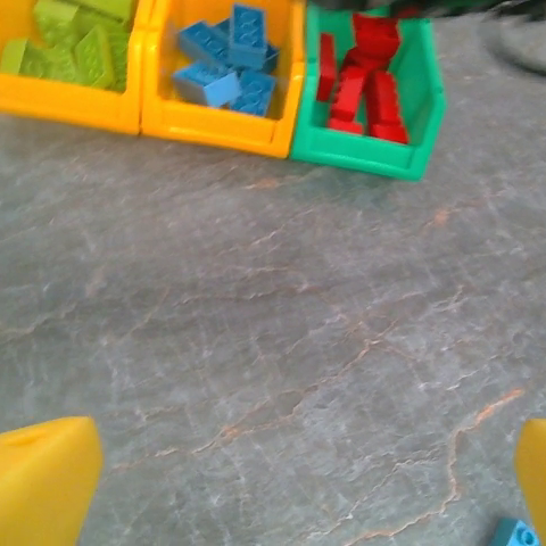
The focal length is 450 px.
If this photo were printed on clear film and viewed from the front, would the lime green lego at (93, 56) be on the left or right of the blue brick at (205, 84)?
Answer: left
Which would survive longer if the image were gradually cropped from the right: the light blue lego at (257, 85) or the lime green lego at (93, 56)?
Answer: the lime green lego
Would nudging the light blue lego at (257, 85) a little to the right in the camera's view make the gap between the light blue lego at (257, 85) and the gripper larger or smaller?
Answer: smaller
